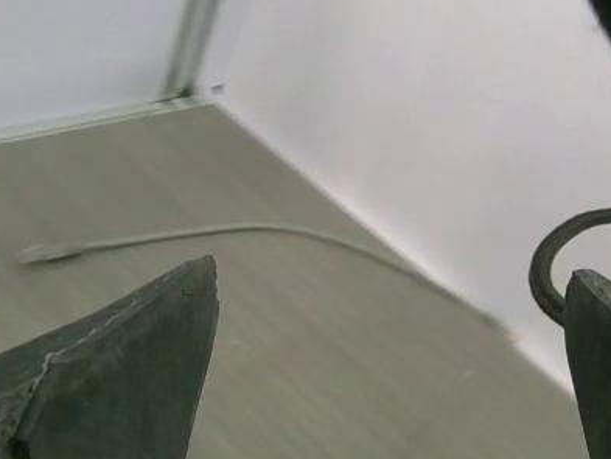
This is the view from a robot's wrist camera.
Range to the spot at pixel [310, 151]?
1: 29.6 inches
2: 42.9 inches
1: 29.6 inches
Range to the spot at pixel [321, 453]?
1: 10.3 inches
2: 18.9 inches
2: 18.9 inches
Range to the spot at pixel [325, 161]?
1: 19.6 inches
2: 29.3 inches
2: 29.3 inches
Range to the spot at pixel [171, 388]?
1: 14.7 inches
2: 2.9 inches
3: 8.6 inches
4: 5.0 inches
4: 5.0 inches
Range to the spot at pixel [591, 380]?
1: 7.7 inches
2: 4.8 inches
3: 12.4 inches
2: 4.8 inches
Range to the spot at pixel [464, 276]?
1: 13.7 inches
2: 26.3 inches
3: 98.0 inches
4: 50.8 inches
2: 26.3 inches
